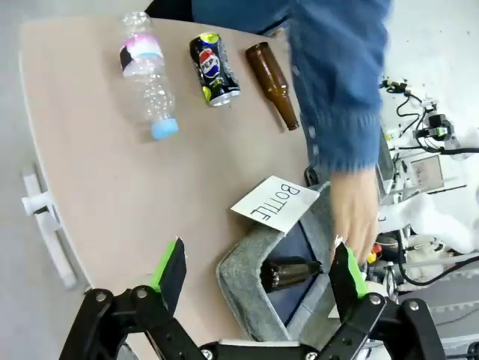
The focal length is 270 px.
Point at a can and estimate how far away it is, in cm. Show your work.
Pixel: (218, 82)
Edge pixels: (197, 74), (228, 63)
Apparent size = √((228 - 197)² + (74 - 63)²) = 33 px
True size ≈ 5.2 cm
Distance from the camera = focal length · true size / apparent size = 270 · 5.2 / 33 = 42.5 cm
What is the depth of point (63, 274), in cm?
22.5
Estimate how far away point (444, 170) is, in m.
2.789
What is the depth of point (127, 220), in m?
0.293
